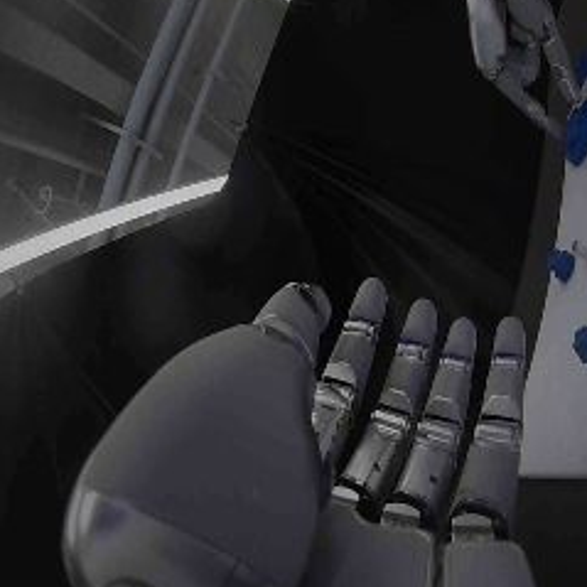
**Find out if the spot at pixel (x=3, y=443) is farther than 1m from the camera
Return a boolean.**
false

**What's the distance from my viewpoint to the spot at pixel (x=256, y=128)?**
about 1.51m

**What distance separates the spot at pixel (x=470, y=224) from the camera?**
about 1.17m

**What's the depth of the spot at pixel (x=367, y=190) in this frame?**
about 1.33m

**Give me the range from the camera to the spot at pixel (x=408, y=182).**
about 1.27m

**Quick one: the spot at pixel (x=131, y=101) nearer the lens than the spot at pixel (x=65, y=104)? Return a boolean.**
false

